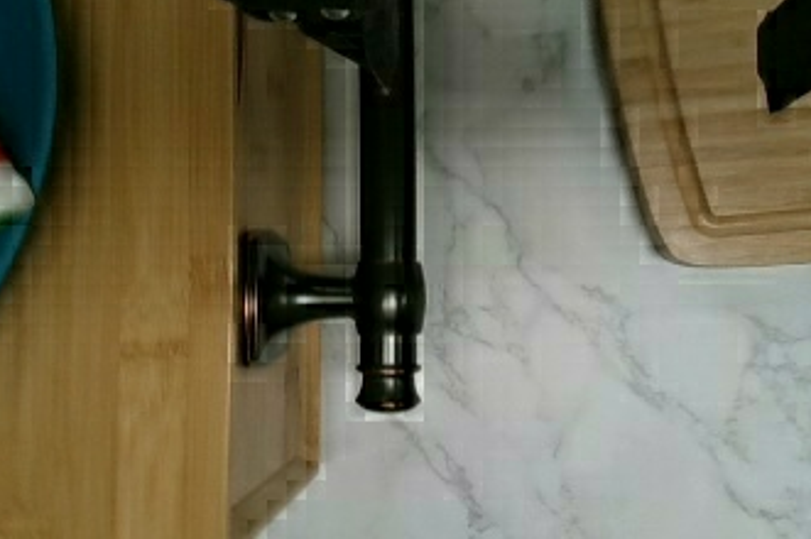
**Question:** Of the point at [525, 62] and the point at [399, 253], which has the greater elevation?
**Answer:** The point at [399, 253]

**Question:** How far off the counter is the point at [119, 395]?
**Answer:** ~13.2 cm

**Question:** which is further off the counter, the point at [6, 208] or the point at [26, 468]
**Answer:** The point at [6, 208]

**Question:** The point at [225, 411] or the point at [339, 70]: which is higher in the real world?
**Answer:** The point at [225, 411]

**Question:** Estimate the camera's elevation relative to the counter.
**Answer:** ~36.8 cm

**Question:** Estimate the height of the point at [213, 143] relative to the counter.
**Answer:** ~13.2 cm

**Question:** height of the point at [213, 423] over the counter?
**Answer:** ~13.2 cm

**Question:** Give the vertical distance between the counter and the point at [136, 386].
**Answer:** ~13.2 cm

